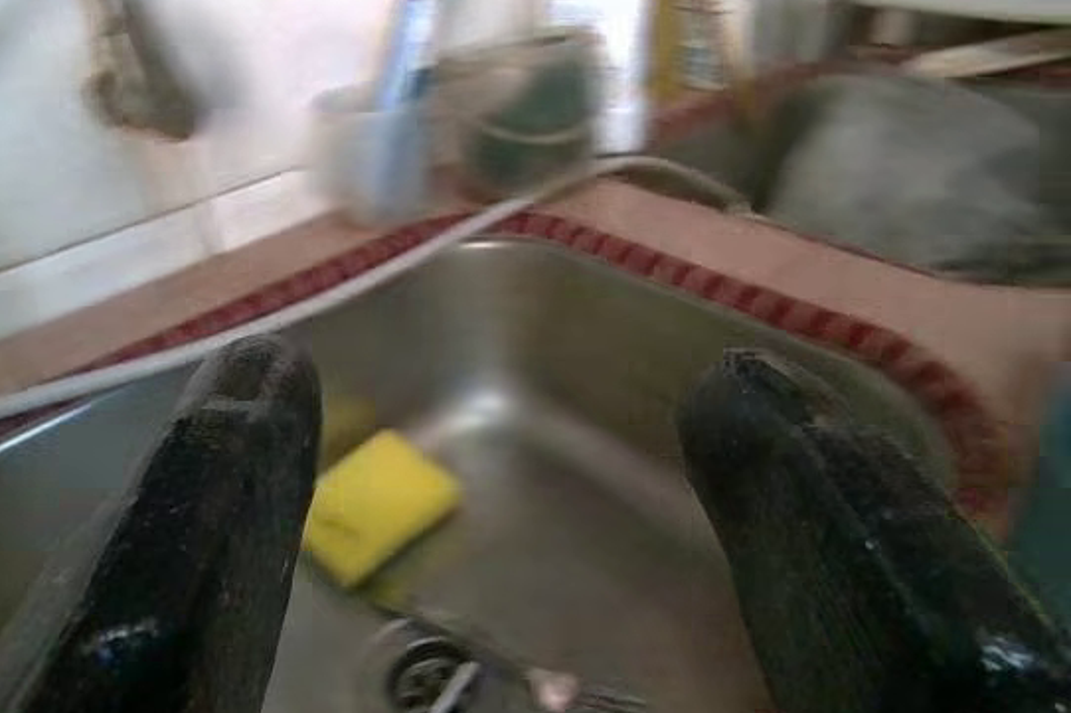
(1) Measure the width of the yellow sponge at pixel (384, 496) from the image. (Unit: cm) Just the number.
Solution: 9.4
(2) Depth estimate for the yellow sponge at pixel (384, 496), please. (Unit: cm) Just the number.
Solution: 49.3
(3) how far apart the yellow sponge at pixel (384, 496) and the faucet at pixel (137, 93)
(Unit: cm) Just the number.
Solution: 26.9
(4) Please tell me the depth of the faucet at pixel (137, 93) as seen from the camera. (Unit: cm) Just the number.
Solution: 38.2
